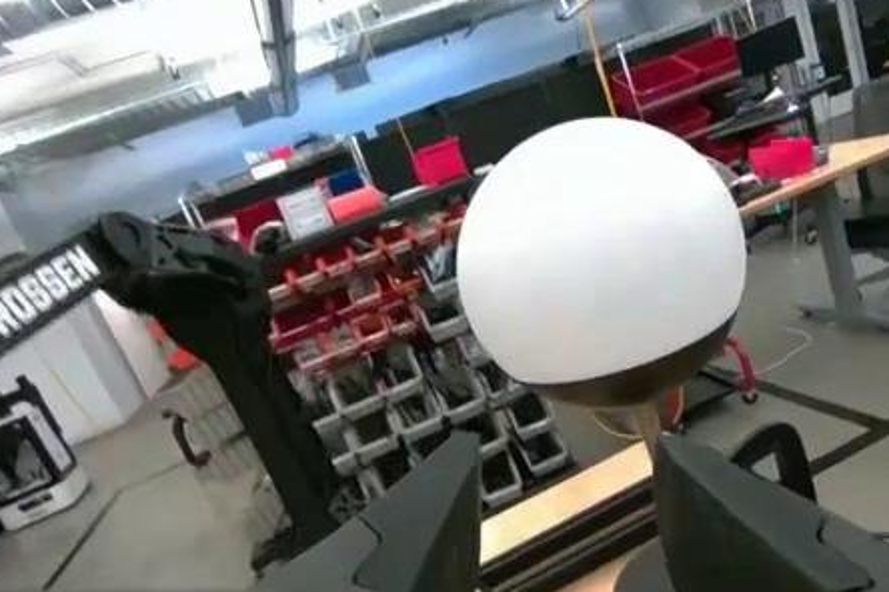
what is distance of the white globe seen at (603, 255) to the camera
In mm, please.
approximately 384 mm
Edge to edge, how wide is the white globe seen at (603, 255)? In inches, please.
approximately 7.2 in
